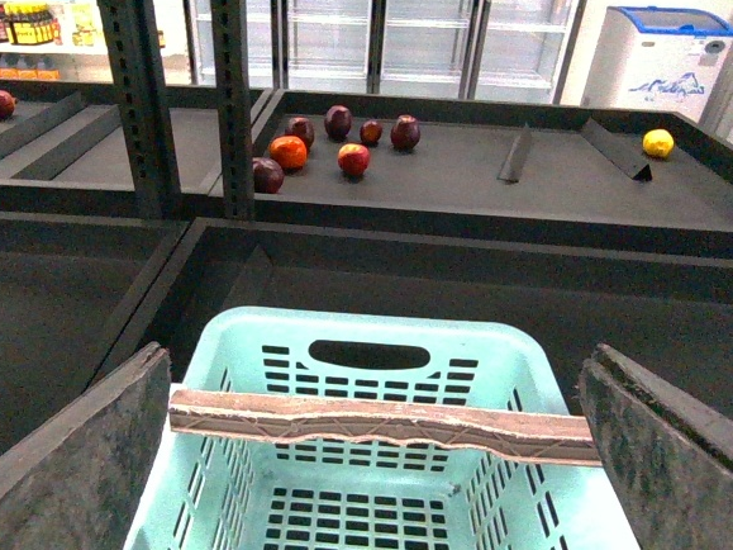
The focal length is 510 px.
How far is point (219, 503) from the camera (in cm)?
36.7
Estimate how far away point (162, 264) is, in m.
0.737
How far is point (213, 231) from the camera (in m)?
0.822
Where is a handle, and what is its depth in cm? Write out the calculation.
Pixel: (379, 423)
Opposite edges: (384, 441), (387, 402)
Size in pixels = √((387 - 384)² + (441 - 402)²) = 39 px
Physical size ≈ 1.8 cm
Distance = focal length × physical size / size in pixels = 510 × 1.8 / 39 = 23.5 cm
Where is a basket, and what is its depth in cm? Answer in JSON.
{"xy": [360, 499], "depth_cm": 49.4}
